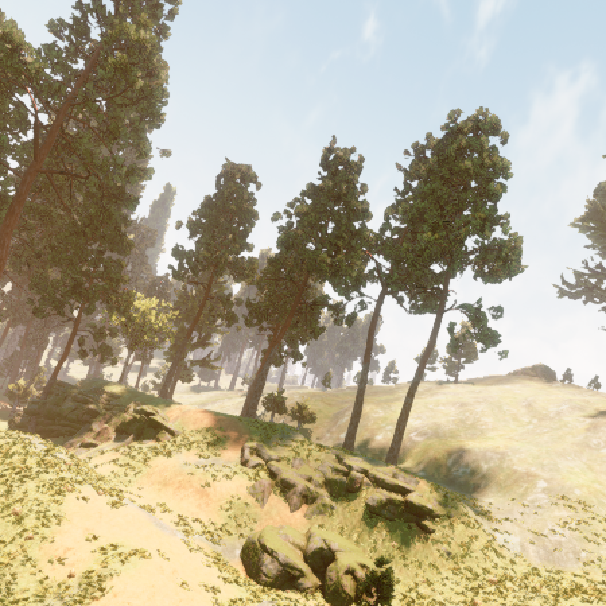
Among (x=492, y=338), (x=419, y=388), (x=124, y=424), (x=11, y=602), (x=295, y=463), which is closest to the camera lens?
(x=11, y=602)

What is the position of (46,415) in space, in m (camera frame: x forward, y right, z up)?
(43.27, -26.85, -11.84)

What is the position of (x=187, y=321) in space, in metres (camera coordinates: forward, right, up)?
(63.89, -17.35, -2.91)

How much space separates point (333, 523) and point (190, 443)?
12705mm

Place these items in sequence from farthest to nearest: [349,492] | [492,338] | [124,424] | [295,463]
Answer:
[492,338]
[124,424]
[295,463]
[349,492]

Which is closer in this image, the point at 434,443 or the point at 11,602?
the point at 11,602

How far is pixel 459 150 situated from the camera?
1696 inches

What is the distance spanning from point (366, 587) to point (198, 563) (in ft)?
29.1

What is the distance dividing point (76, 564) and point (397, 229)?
44105mm

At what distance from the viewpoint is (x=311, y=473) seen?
31.6 meters

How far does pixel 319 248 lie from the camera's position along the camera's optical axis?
43810mm

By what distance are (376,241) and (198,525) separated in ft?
106

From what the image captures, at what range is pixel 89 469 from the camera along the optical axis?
86.1 feet

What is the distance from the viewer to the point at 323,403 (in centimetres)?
6158

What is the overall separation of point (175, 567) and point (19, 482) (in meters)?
10.2

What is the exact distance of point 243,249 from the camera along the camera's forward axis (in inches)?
2009

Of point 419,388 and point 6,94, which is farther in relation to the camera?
point 419,388

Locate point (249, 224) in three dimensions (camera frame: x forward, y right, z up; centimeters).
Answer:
(5386, -668, 954)

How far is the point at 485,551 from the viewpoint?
88.2 ft

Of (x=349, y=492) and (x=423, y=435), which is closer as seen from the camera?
(x=349, y=492)

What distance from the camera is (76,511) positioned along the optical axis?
21.5 meters

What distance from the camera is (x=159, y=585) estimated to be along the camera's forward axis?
17842mm

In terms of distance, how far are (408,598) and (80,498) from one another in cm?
1928
